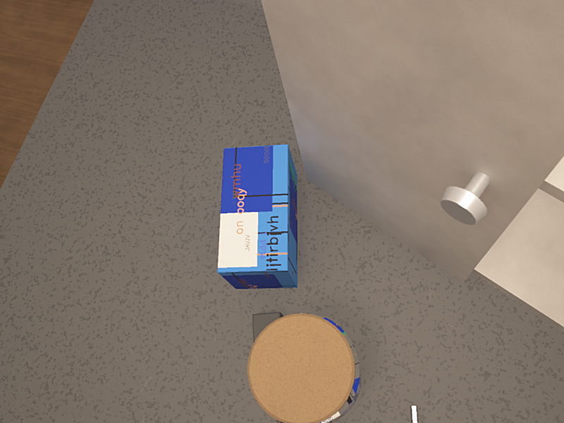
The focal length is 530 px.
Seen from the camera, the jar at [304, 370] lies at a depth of 380 mm.
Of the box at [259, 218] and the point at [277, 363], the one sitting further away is the box at [259, 218].
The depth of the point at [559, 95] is 225 mm.
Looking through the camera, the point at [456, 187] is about 313 mm away.
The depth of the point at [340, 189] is 530 mm.
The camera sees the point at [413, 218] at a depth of 464 mm.
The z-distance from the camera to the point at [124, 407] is 530 mm.
